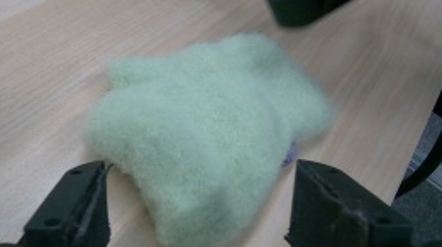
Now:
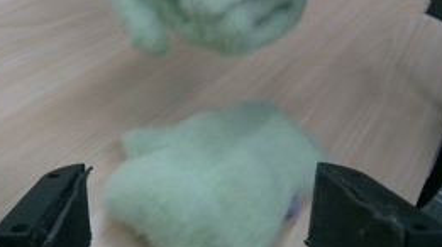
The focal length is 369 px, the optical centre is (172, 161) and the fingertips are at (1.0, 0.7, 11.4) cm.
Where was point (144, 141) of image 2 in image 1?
[132, 71]
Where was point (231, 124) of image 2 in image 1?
[228, 59]
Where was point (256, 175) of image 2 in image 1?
[256, 114]
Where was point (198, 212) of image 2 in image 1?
[192, 149]
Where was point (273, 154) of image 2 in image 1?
[273, 94]
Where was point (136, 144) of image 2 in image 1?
[122, 74]
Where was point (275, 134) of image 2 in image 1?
[275, 73]
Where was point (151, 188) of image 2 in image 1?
[139, 121]
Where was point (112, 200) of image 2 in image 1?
[95, 133]
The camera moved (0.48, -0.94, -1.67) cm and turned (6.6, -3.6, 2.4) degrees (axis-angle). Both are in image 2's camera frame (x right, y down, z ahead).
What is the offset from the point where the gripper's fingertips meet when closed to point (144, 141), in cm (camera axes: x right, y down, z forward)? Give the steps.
Match in image 1: (132, 71)
Lens distortion: small
Corrected for the turn = (132, 71) rotated by (-6.6, 3.6, -2.4) degrees = (153, 117)
Disparity in y = 117 − 141 = -24 px
Pixels from centre = 117 − 161 = -44 px
Depth = (focal length × move down − pixels from centre × move ahead) / disparity = (369 × (-0.94) − (-44) × (-1.67)) / (-24) = (-346.86 − 73.48) / (-24) = -420.34 / (-24) = 17.5 cm
Right of the camera = (x − centre x) × depth / focal length = (144 − 172) × 17.5 / 369 = -1.3 cm
Down from the camera = (y − centre y) × depth / focal length = (141 − 161) × 17.5 / 369 = -0.9 cm
From the fingertips = (right, down, depth) − fingertips = (-1.3, -0.9, 17.5) − (1.0, 0.7, 11.4) = (-2.3, -1.6, 6.1) cm
Between the fingers? no
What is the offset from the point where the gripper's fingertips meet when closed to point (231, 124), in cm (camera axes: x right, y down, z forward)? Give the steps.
Match in image 1: (228, 59)
Lens distortion: small
Corrected for the turn = (228, 59) rotated by (-6.6, 3.6, -2.4) degrees = (247, 100)
Disparity in y = 100 − 124 = -24 px
Pixels from centre = 100 − 161 = -61 px
Depth = (focal length × move down − pixels from centre × move ahead) / disparity = (369 × (-0.94) − (-61) × (-1.67)) / (-24) = (-346.86 − 101.87) / (-24) = -448.73 / (-24) = 18.7 cm
Right of the camera = (x − centre x) × depth / focal length = (231 − 172) × 18.7 / 369 = 3.0 cm
Down from the camera = (y − centre y) × depth / focal length = (124 − 161) × 18.7 / 369 = -1.9 cm
From the fingertips = (right, down, depth) − fingertips = (3.0, -1.9, 18.7) − (1.0, 0.7, 11.4) = (2.0, -2.6, 7.3) cm
Between the fingers? no
